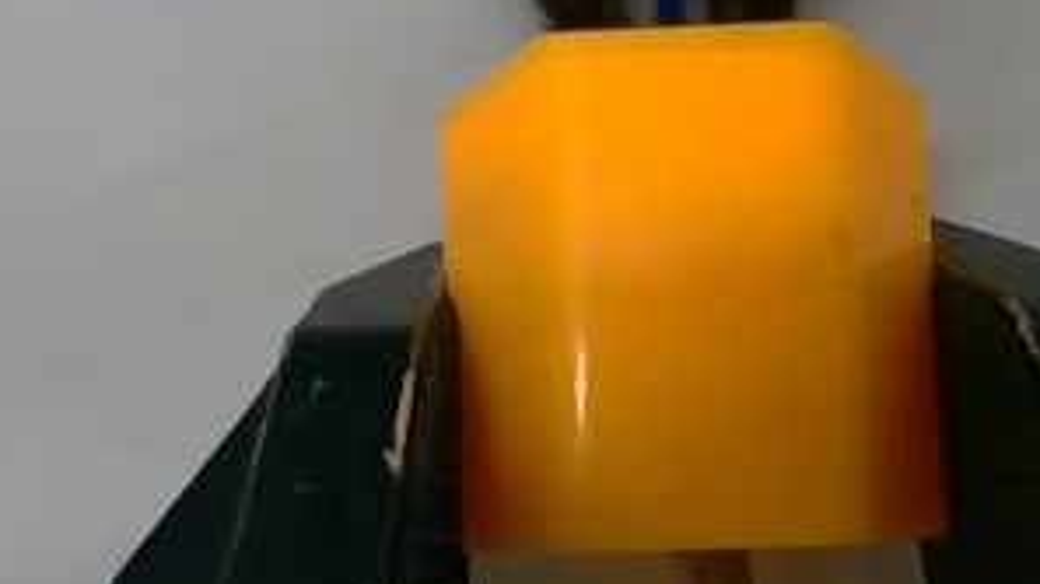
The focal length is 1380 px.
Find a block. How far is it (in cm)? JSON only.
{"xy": [688, 274], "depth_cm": 7.8}
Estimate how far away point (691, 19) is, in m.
0.10
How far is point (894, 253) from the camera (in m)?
0.08
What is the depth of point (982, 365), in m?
0.08
